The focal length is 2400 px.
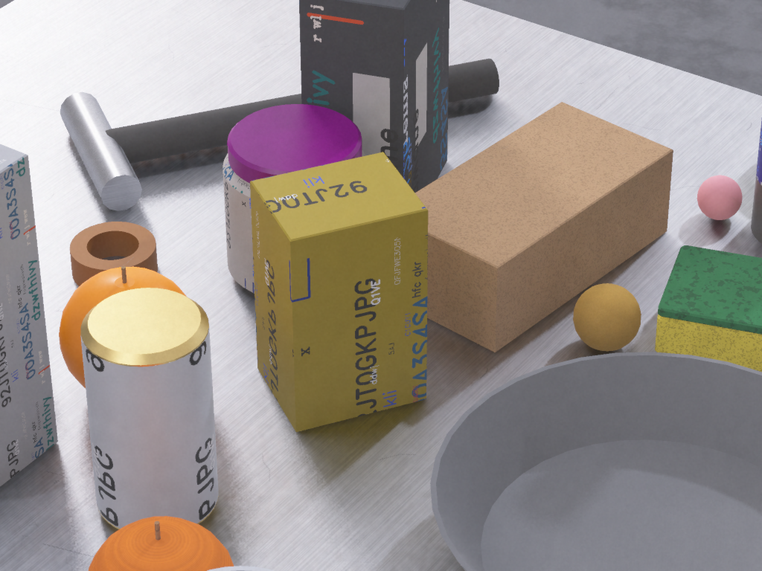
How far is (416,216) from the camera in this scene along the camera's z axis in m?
1.300

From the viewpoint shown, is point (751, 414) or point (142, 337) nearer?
point (142, 337)

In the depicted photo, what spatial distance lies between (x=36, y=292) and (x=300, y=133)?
0.737 ft

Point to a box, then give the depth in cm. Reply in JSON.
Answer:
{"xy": [539, 221], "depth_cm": 141.5}

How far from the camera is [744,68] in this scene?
3109 millimetres

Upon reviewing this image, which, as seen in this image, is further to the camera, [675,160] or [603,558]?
[675,160]

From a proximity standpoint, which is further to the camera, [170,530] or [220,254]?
[220,254]

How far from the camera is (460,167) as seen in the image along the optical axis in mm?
1464

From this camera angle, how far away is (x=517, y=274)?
1.397 m

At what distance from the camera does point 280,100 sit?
63.03 inches

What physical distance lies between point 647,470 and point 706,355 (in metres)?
0.111

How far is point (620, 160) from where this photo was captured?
1470 millimetres

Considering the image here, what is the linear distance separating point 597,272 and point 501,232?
9.0cm

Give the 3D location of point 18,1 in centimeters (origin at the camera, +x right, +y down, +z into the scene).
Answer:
(-26.7, -21.0, 176.9)

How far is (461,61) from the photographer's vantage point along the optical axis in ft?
5.558

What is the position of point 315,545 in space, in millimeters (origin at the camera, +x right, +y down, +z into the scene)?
(-35, 138, 1274)

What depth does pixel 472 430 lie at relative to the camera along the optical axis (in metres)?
1.293

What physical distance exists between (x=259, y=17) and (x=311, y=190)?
0.457 metres
